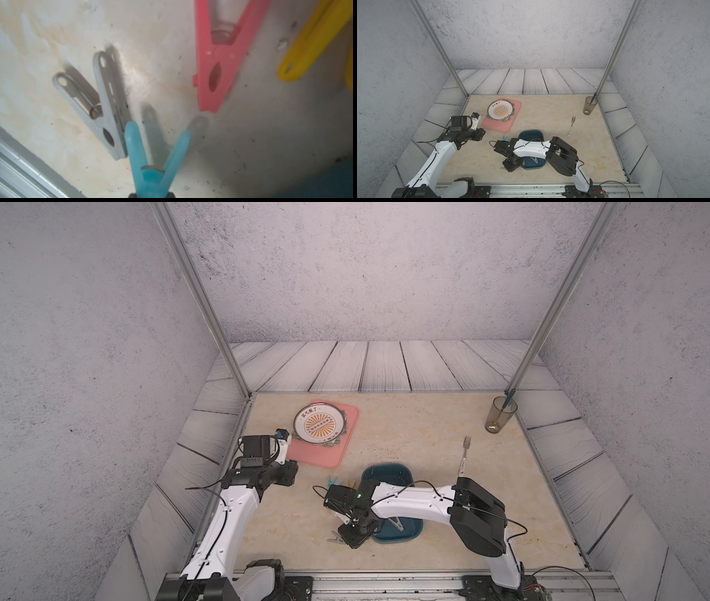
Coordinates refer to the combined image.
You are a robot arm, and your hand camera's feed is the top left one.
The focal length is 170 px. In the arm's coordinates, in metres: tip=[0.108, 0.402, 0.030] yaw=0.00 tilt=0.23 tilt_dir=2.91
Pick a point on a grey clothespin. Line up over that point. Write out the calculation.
Grey clothespin: at (103, 108)
Going straight down, the gripper lands at: (153, 192)
Gap right in the picture ≈ -0.028 m
Gap up in the picture ≈ 0.045 m
Picture right, in the arm's axes = (cos(yaw), sin(yaw)) = (cos(0.00), sin(0.00)) = (1.000, 0.000)
Picture up, in the arm's axes = (-sin(yaw), cos(yaw)) = (0.000, 1.000)
Move = gap right × picture right + gap up × picture up = -0.028 × (1.000, 0.000) + 0.045 × (0.000, 1.000) = (-0.028, 0.045) m
New position = tip + move = (0.108, 0.402) + (-0.028, 0.045) = (0.080, 0.447) m
Distance to move = √((-0.028)² + 0.045²) = 0.053 m
Lined up already (within 0.02 m)? 0.053 ≥ 0.02, so no
